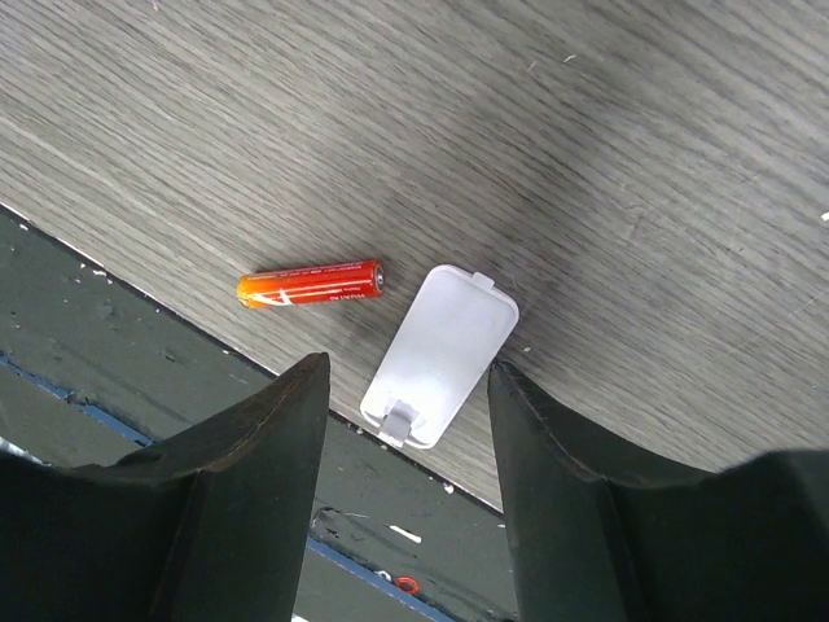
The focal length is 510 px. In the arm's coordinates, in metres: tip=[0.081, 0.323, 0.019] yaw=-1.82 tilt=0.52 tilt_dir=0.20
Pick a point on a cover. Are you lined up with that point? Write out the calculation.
Cover: pixel (441, 353)
Going straight down, the gripper lands at: (411, 363)
Offset right in the image: about 0.009 m
Offset up in the image: about 0.004 m
Image right, in the arm's axes = (cos(yaw), sin(yaw)) = (cos(-1.82), sin(-1.82)) = (-0.247, -0.969)
Image up, in the arm's axes = (-sin(yaw), cos(yaw)) = (0.969, -0.247)
Move = offset right * image right + offset up * image up = 0.009 * (-0.247, -0.969) + 0.004 * (0.969, -0.247) = (0.002, -0.010) m
New position = tip + move = (0.081, 0.323) + (0.002, -0.010) = (0.083, 0.313) m
Length of the move = sqrt(0.002^2 + (-0.010)^2) = 0.010 m
Lined up (within 0.02 m)? 0.010 < 0.02, so yes
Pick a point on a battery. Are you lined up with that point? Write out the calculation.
Battery: pixel (311, 281)
Going straight down, the gripper lands at: (411, 363)
Offset right in the image: about -0.026 m
Offset up in the image: about 0.026 m
Image right, in the arm's axes = (cos(yaw), sin(yaw)) = (cos(-1.82), sin(-1.82)) = (-0.247, -0.969)
Image up, in the arm's axes = (-sin(yaw), cos(yaw)) = (0.969, -0.247)
Move = offset right * image right + offset up * image up = -0.026 * (-0.247, -0.969) + 0.026 * (0.969, -0.247) = (0.032, 0.019) m
New position = tip + move = (0.081, 0.323) + (0.032, 0.019) = (0.113, 0.342) m
Length of the move = sqrt(0.032^2 + 0.019^2) = 0.037 m
Lined up (within 0.02 m)? 0.037 >= 0.02, so no
